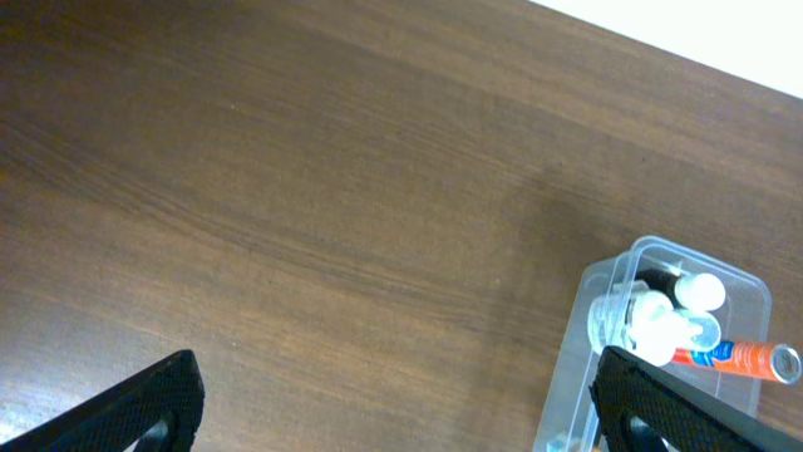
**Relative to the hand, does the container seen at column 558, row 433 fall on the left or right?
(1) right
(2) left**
1

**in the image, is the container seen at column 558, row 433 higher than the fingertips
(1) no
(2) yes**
1

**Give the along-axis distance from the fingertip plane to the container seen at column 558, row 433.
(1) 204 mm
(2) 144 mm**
1

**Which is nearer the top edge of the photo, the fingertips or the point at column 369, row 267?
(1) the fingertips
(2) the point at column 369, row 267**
2

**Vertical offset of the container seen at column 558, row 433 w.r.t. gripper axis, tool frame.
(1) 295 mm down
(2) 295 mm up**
1

